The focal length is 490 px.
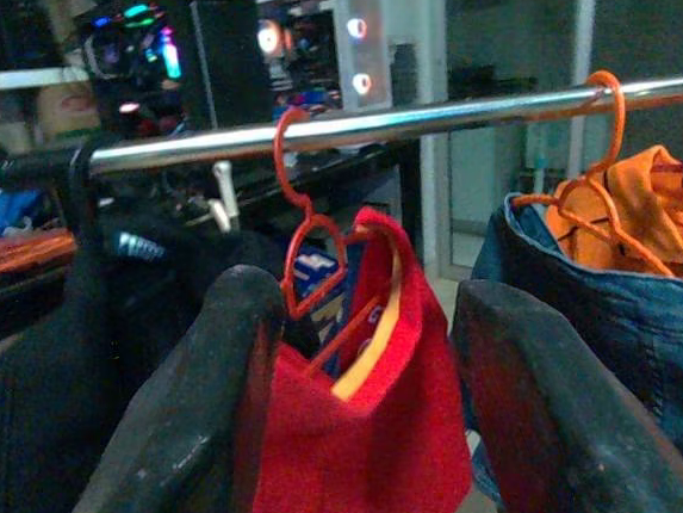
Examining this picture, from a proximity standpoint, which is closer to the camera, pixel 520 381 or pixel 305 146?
pixel 520 381

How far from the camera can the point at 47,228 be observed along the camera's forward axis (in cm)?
88.0

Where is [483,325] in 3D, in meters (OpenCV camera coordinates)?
(0.026, 0.013, 0.089)

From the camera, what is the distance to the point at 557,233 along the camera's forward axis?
46.1 centimetres

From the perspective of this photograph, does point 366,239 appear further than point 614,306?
Yes

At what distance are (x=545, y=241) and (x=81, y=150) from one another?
0.343 meters

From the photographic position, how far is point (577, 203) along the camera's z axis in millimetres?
451

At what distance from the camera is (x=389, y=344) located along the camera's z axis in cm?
38.4

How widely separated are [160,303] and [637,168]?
16.05 inches

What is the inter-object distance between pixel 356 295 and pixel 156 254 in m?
0.166

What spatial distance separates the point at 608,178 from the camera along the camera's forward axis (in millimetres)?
433

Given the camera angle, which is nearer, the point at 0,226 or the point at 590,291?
the point at 590,291

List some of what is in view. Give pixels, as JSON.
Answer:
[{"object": "black garment", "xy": [54, 375]}]

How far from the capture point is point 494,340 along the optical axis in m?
0.083

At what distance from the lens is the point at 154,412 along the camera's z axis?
6.2 cm

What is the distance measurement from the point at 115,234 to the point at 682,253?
43.9cm

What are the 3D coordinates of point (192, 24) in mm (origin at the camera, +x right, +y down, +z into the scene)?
(-287, -446, 900)

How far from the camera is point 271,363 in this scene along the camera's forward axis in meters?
0.086
